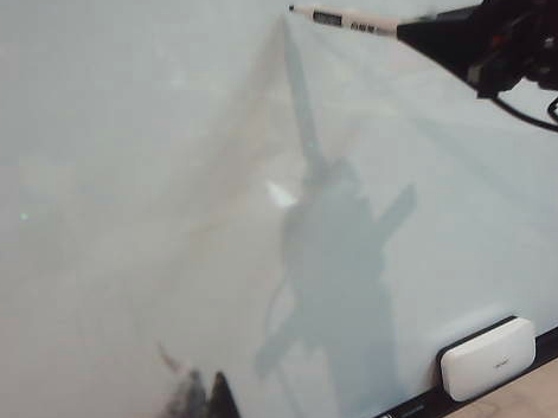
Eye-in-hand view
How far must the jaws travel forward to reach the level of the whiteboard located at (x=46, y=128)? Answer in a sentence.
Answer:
The axial distance from the jaws to the whiteboard located at (x=46, y=128) is 0.315 m.
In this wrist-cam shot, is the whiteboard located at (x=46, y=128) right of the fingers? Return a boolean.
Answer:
False
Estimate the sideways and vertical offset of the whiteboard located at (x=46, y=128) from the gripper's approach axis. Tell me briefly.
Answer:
Move the gripper 0.155 m left and 0.089 m down.
